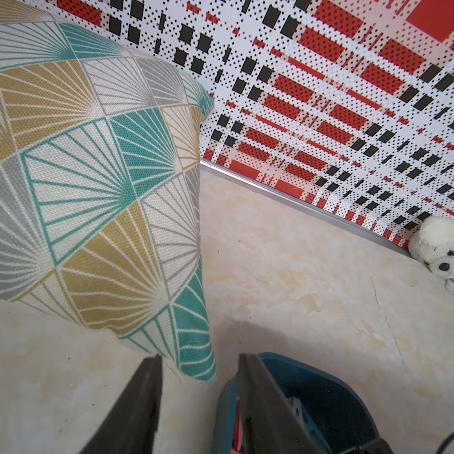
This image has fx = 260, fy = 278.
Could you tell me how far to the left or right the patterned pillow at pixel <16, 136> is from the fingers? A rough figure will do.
Left: 5 inches

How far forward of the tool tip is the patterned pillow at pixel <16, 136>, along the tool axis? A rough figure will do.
Approximately 5 inches

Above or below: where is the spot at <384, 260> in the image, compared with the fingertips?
Above

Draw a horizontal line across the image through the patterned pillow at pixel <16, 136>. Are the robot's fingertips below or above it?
Below

